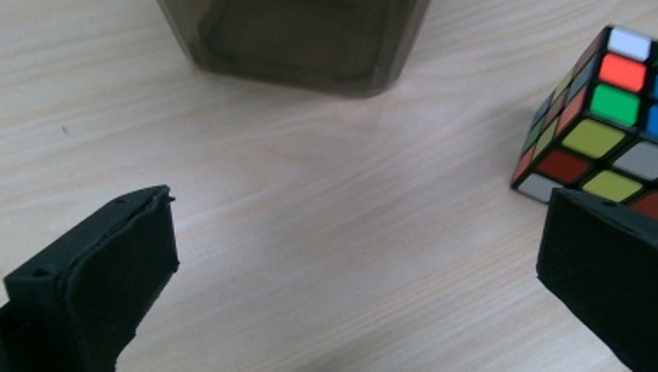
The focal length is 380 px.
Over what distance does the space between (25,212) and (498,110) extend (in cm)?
23.6

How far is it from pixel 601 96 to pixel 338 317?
12.7 centimetres

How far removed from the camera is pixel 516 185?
0.579ft

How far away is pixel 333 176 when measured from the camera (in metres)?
0.180

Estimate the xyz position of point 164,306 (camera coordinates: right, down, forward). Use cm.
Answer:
(-6.5, 4.8, 14.8)

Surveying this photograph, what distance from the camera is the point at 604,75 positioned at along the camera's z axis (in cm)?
14.1

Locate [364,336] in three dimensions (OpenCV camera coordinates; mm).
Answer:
(14, 58, 146)

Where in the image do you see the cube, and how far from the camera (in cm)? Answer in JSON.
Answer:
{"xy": [622, 120], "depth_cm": 13.2}

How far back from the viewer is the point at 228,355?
141 mm

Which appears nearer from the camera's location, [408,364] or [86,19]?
[408,364]

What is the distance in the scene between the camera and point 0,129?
187mm

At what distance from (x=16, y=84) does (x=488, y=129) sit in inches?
10.08

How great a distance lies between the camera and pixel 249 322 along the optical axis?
0.482 ft

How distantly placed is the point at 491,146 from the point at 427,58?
67 millimetres

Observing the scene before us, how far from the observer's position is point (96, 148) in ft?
0.601

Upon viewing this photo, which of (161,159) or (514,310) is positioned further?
(161,159)

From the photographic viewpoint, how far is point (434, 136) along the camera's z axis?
0.635 ft
